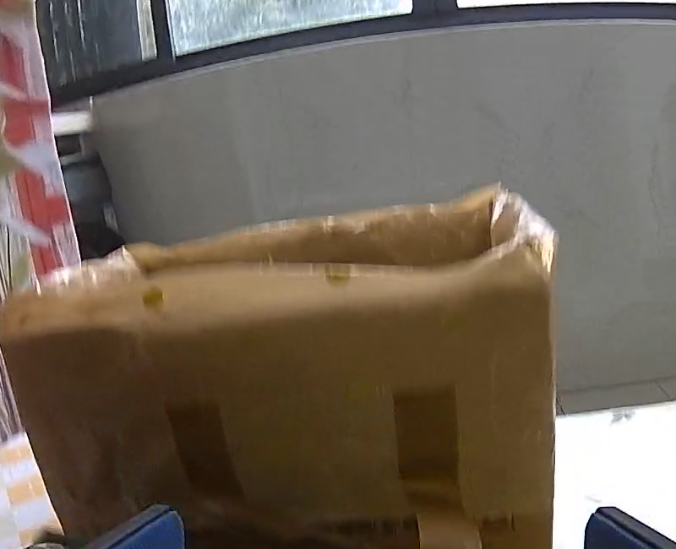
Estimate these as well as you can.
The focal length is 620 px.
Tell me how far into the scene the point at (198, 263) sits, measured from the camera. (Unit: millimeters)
482 millimeters

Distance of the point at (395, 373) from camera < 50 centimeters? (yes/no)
yes

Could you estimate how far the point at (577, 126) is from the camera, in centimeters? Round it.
147 centimeters

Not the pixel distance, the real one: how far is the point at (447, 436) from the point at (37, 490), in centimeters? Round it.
49 centimeters

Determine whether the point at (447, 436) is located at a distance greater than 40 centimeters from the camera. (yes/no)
no

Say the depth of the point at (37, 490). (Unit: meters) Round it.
0.57 meters

